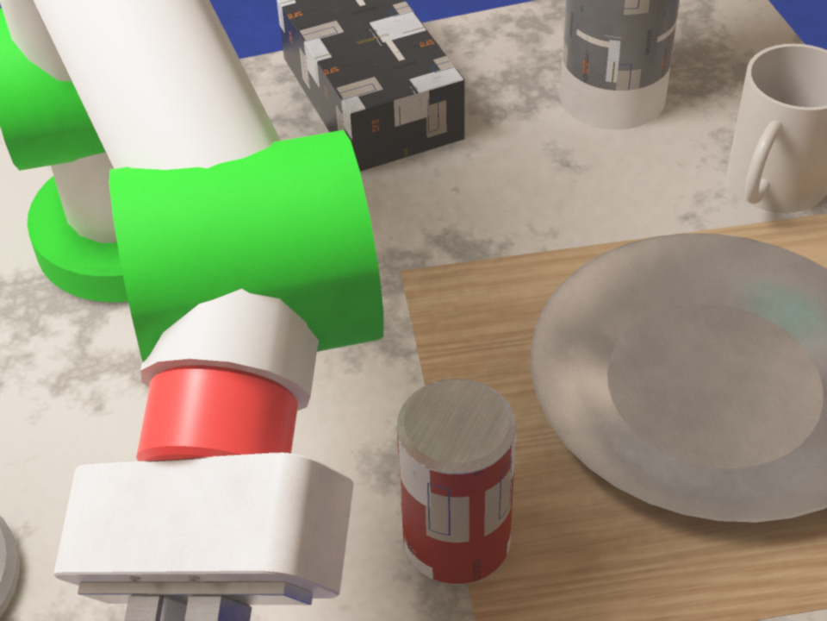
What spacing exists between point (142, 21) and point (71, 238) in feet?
1.150

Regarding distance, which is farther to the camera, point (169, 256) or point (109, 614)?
point (109, 614)

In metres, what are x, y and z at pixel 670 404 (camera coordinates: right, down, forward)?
(0.171, 0.063, 0.895)

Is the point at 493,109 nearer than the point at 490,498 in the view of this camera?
No

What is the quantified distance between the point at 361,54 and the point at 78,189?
26.2 centimetres

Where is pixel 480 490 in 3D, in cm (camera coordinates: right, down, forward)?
(3.7, 9.9, 73.9)

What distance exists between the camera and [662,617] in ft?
2.602

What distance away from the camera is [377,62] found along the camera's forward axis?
1062 mm

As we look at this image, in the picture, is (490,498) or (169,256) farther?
(490,498)

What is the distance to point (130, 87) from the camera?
650mm

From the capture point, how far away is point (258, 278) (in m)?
0.621

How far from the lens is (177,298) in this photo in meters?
0.616

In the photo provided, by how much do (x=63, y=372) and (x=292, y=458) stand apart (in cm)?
40.5

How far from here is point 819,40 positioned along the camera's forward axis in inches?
90.44

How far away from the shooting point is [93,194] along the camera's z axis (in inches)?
36.84

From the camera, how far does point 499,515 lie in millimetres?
771

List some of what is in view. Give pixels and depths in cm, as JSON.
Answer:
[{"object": "mug", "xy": [782, 130], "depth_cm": 96.8}, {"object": "box", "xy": [374, 76], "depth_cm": 105.0}]

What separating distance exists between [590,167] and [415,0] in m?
1.423
